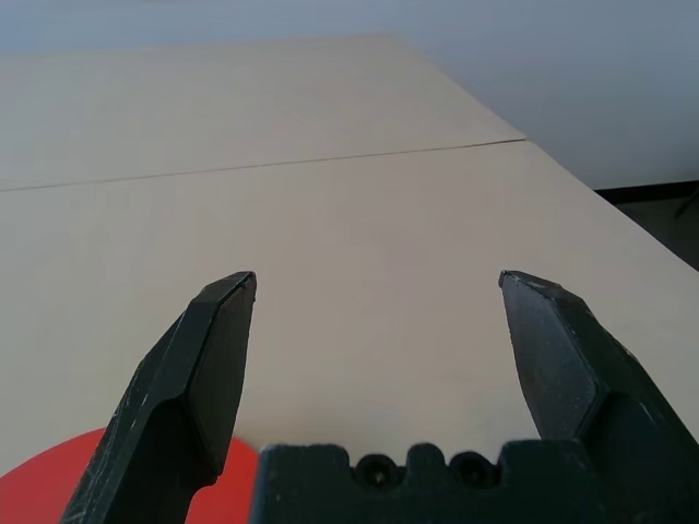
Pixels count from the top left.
Is the spot at x=332, y=380 out past 10 cm from the camera? Yes or no?
Answer: yes
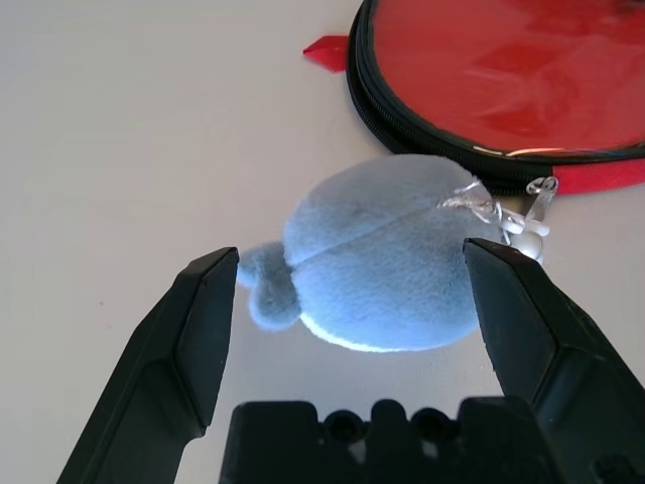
Is the spot at x=517, y=68 out past 40 cm from the camera? Yes or no?
Answer: no
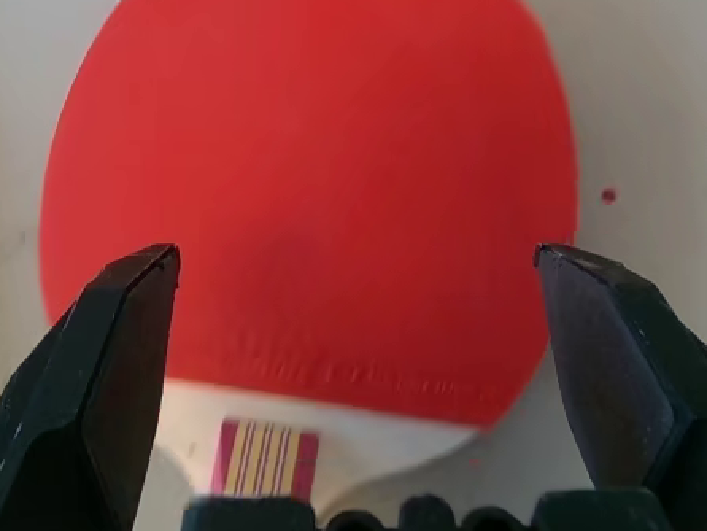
Is the spot at x=75, y=477 out past 20 cm from the camera? Yes or no?
Answer: no
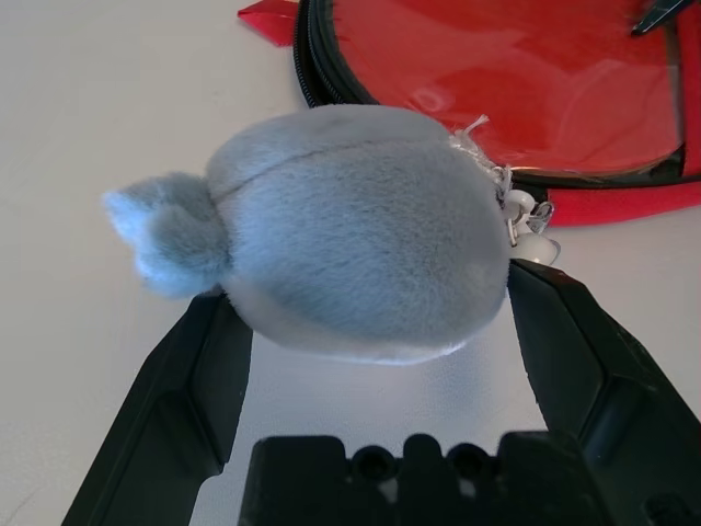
Is the spot at x=532, y=273 out past 30 cm from the camera? Yes or no?
Answer: no
